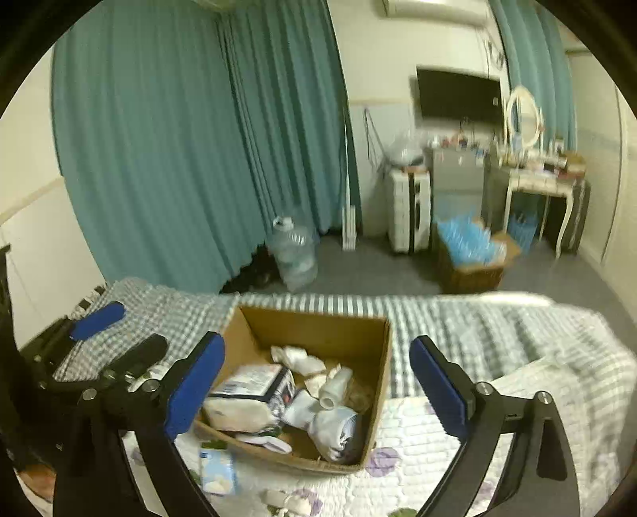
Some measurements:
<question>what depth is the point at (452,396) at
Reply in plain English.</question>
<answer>Approximately 7.0 cm.</answer>
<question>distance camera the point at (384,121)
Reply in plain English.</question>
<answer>Its depth is about 163.5 cm.</answer>
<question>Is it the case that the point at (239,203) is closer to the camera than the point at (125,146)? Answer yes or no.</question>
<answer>No</answer>
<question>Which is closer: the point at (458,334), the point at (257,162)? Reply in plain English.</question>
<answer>The point at (458,334), by the look of it.</answer>
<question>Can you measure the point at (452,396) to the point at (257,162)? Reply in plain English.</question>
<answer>226.2 cm or so.</answer>
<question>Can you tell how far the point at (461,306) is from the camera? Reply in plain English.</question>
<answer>Estimated at 43.2 cm.</answer>
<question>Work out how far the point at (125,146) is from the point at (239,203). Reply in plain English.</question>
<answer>Best guess: 115.3 cm.</answer>
